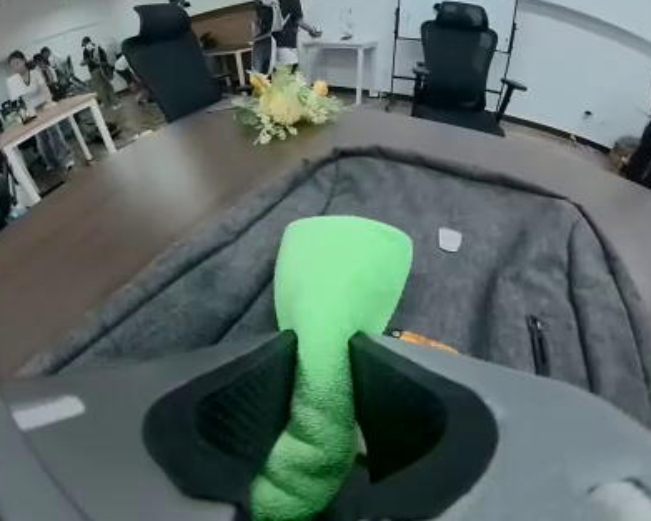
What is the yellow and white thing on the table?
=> A bunch of flowers
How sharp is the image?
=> Slightly soft and grainy
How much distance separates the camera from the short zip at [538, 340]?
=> It's roughly 0.13 metres from the lens.
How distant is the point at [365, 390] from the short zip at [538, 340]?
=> Best guess: 0.11 metres.
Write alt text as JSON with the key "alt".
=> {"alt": "A gripper holds a green cloth above a grey garment spread on a table, with flowers and office chairs behind."}
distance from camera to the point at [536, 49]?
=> The camera is 1.55 metres from the point at [536, 49].
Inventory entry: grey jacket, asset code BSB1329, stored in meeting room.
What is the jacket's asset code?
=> The jacket's asset code is BSB1329.
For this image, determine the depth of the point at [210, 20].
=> That's 2.60 metres.
